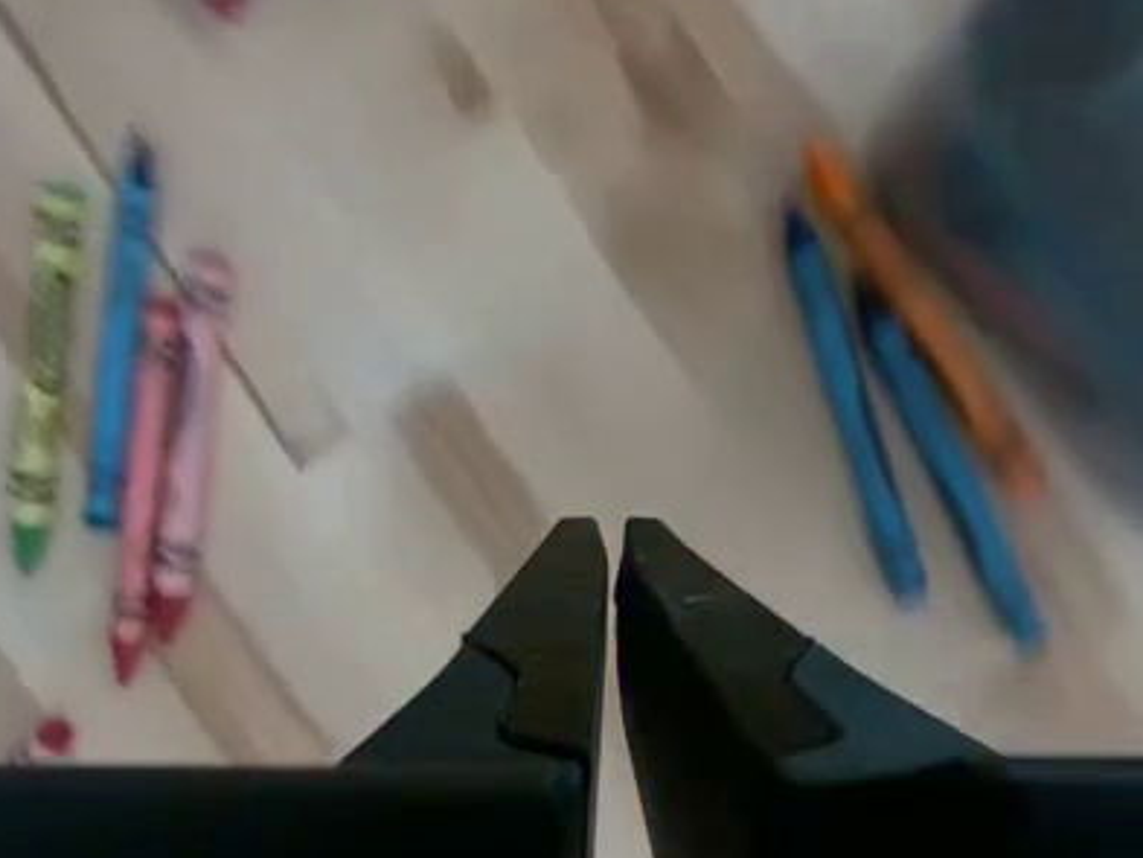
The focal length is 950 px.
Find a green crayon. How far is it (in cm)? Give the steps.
Position in the image: (59, 213)
Edge pixels: (26, 571), (62, 183)
Size in pixels = sqrt((62 - 26)^2 + (571 - 183)^2) = 390 px
True size: about 9.2 cm
Depth = focal length * true size / size in pixels = 950 * 9.2 / 390 = 22.4 cm
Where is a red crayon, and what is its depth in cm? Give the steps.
Position in the image: (207, 271)
Edge pixels: (170, 639), (211, 254)
Size in pixels = sqrt((211 - 170)^2 + (639 - 254)^2) = 387 px
True size: about 9.1 cm
Depth = focal length * true size / size in pixels = 950 * 9.1 / 387 = 22.3 cm
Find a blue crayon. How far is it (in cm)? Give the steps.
Position in the image: (138, 190)
Edge pixels: (98, 528), (145, 144)
Size in pixels = sqrt((145 - 98)^2 + (528 - 144)^2) = 387 px
True size: about 9.0 cm
Depth = focal length * true size / size in pixels = 950 * 9.0 / 387 = 22.1 cm
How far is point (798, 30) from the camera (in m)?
0.212
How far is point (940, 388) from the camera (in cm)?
21.2
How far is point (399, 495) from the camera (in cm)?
22.3
